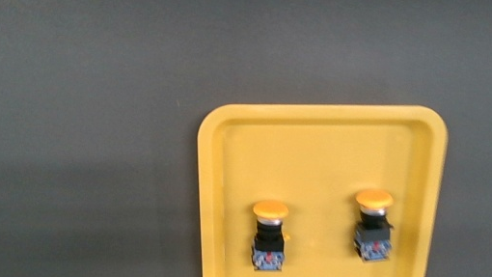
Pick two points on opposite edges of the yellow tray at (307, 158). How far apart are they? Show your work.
Actual span ≈ 26.7 cm
Opposite edges: (201, 238), (430, 238)
Span in pixels = 430 - 201 = 229 px
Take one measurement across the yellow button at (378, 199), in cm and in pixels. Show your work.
Actual span ≈ 4.0 cm
Opposite edges: (356, 199), (393, 199)
Span in pixels = 393 - 356 = 37 px
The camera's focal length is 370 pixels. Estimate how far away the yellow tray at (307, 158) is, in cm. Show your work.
Distance from the camera = focal length × actual span / span in pixels = 370 × 26.7 / 229 = 43.1 cm
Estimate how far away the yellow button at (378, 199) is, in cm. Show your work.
Distance from the camera = focal length × actual span / span in pixels = 370 × 4.0 / 37 = 40.0 cm
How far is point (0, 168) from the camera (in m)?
0.414
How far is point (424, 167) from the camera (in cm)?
41.6
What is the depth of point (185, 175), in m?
0.427
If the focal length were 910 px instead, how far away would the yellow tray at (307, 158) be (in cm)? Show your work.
Distance from the camera = focal length × actual span / span in pixels = 910 × 26.7 / 229 = 106.1 cm
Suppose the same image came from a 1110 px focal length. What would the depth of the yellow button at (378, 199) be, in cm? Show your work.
Distance from the camera = focal length × actual span / span in pixels = 1110 × 4.0 / 37 = 120.0 cm
